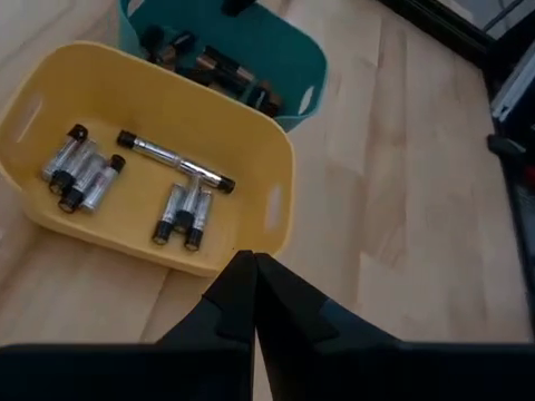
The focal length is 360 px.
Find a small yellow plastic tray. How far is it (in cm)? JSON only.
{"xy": [94, 87], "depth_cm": 22.7}
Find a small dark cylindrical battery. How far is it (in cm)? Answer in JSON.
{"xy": [165, 224], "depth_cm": 23.1}
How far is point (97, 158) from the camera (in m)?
0.239
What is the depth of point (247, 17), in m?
0.289
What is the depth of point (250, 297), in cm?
7.4
